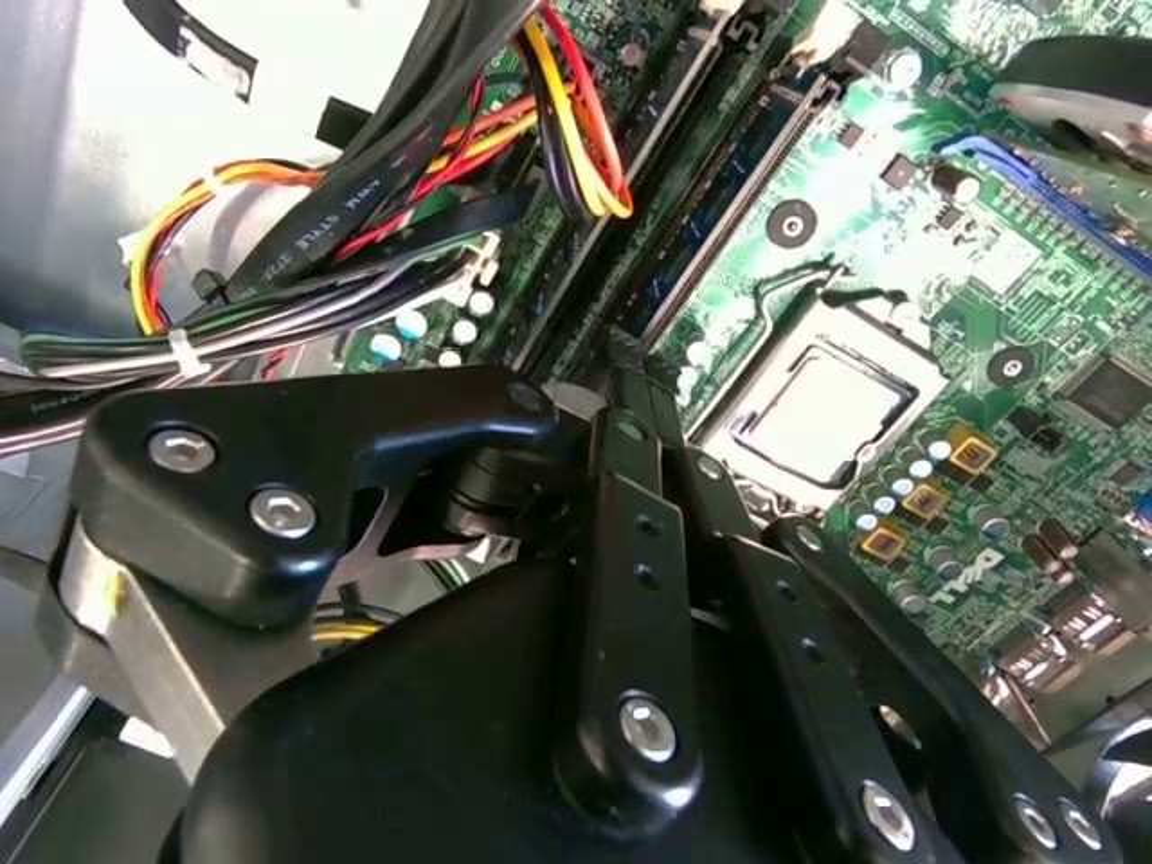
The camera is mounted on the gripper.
Can the hand, opened 0.03 meters, get around the square silver processor socket at (834, 387)? Answer in JSON. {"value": false}
